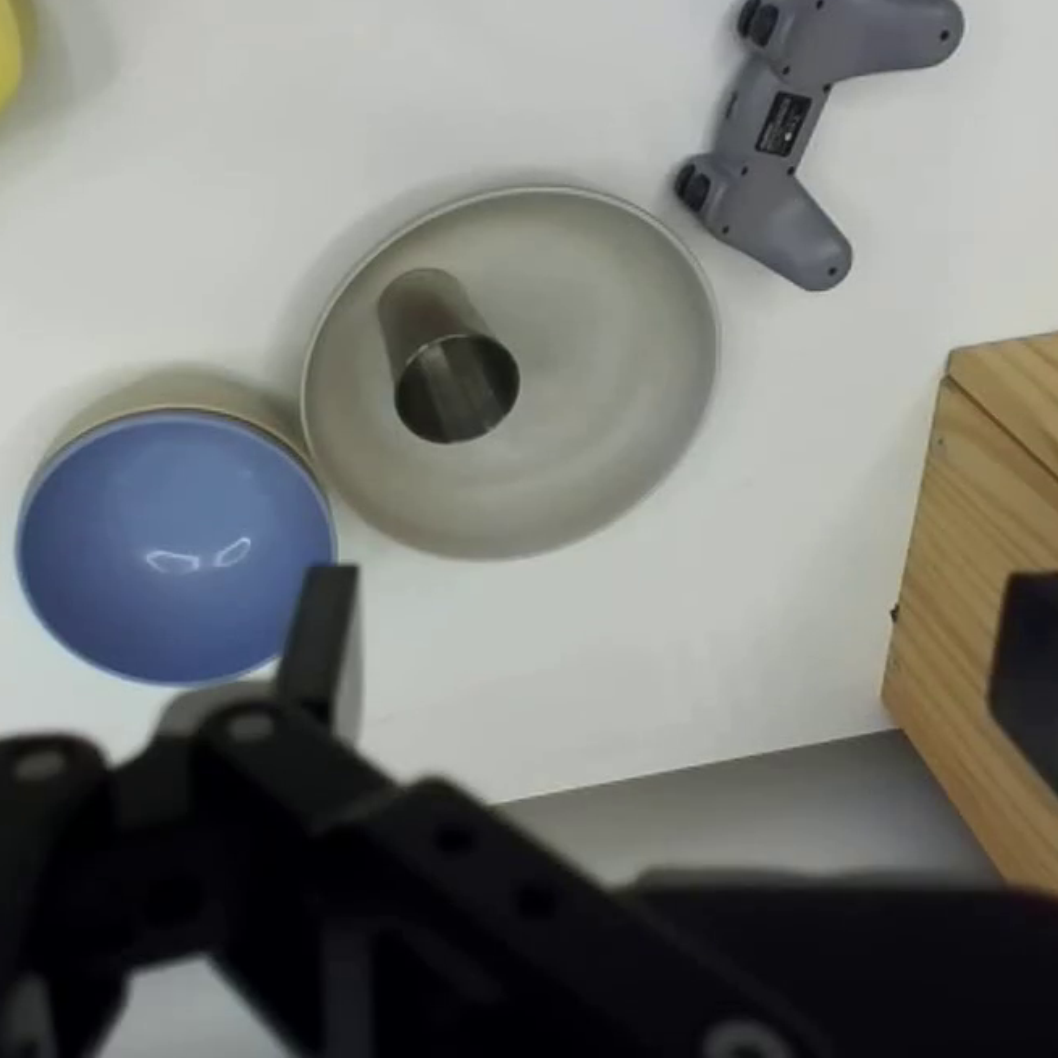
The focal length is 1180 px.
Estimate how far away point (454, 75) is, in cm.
55.8
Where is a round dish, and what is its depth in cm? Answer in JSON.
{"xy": [609, 382], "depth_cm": 66.0}
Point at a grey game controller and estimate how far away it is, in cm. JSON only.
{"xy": [779, 155], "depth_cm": 57.8}
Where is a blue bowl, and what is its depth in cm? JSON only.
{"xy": [175, 543], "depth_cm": 62.5}
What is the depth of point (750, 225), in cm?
59.3
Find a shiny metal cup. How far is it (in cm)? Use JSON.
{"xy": [440, 338], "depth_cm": 52.9}
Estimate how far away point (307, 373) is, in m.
0.579
